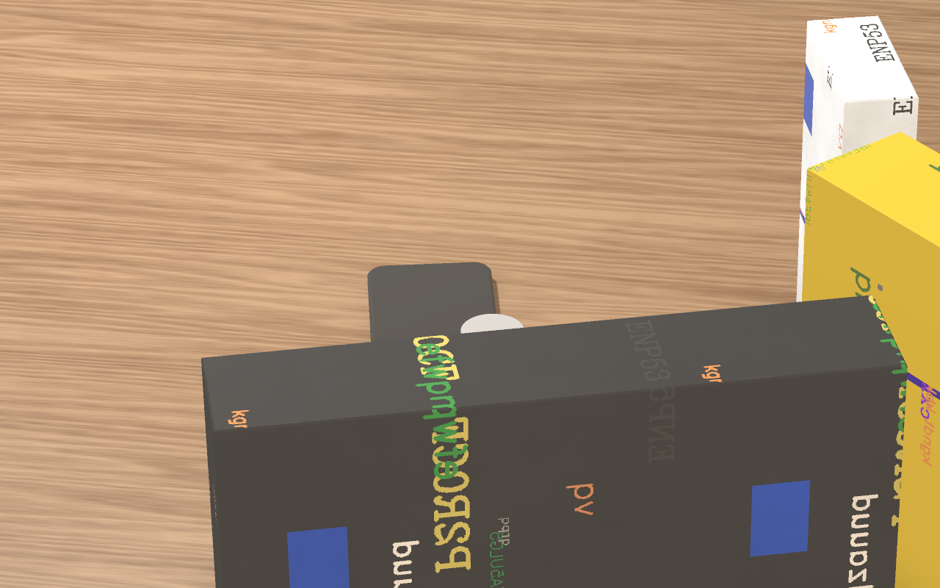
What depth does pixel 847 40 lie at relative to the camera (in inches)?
71.32

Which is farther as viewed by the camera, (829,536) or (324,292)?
(324,292)

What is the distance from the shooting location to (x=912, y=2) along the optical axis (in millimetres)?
2246

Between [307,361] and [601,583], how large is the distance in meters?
0.159

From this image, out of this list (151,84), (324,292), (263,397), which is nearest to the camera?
(263,397)

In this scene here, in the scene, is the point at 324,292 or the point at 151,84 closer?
the point at 324,292

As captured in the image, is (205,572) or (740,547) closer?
(740,547)

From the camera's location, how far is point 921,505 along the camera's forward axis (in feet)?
5.409

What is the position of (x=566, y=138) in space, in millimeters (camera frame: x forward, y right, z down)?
(2100, 57, -92)

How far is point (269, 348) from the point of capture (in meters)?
1.906

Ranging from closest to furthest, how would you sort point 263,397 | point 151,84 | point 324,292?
1. point 263,397
2. point 324,292
3. point 151,84

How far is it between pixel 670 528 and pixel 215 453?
0.201m

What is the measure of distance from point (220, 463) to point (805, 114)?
508 mm

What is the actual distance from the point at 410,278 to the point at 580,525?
46.3 centimetres

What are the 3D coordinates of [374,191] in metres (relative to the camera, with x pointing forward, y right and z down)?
(2.049, -0.055, -0.059)

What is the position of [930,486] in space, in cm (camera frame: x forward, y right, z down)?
(163.8, 21.2, 8.9)

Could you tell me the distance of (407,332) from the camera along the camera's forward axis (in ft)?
6.238

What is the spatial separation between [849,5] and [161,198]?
479 millimetres

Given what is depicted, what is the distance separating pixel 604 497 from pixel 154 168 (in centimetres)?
64.5

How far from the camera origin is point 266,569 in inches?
58.77

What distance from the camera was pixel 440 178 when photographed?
206.2cm

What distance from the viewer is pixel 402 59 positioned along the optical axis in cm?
219.0

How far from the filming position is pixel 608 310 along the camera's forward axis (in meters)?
1.933
